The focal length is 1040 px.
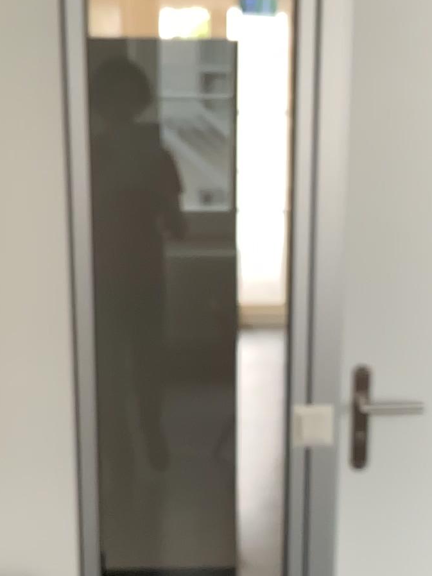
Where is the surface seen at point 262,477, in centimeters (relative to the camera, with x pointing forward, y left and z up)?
(415, -19, -76)

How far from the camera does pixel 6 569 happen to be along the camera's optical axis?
6.97ft

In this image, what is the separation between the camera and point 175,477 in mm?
3781

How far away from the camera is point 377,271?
2.12m

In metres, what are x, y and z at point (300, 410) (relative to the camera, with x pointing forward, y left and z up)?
(2.12, -0.17, -0.25)

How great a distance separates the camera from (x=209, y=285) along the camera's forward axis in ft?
12.0

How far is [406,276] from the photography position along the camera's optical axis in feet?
6.99

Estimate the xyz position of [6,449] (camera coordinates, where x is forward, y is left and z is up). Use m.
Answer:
(2.10, 0.42, -0.32)

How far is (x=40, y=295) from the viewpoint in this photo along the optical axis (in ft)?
6.75

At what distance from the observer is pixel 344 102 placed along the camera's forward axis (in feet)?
6.65

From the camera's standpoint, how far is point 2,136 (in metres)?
2.00

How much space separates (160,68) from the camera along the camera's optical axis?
11.7 feet

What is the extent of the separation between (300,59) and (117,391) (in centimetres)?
198
